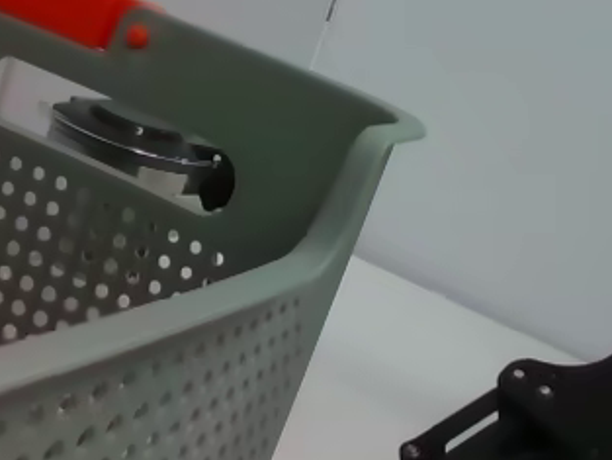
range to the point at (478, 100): 912 millimeters
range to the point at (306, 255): 321 millimeters
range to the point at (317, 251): 324 millimeters
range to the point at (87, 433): 250 millimeters
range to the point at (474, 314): 904 millimeters
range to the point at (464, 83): 915 millimeters
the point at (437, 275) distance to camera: 938 millimeters
